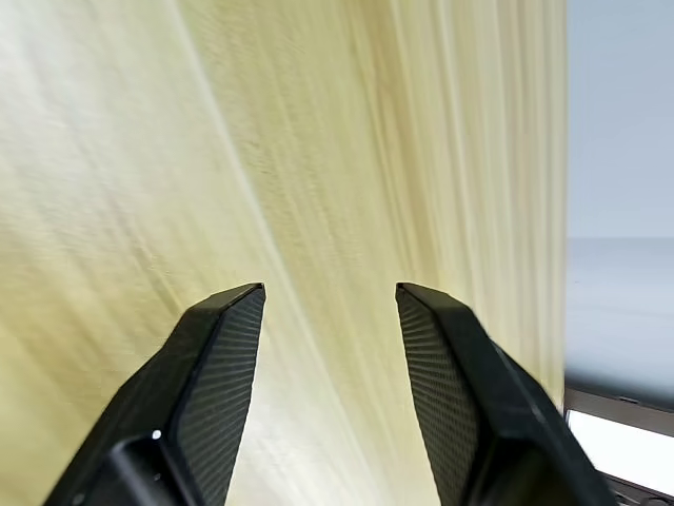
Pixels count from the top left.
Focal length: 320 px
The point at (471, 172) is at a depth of 29.5 centimetres.
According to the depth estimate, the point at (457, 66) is 25.6 centimetres from the camera.
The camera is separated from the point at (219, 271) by 11.9 centimetres.
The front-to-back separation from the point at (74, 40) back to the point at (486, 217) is 25.3 centimetres.
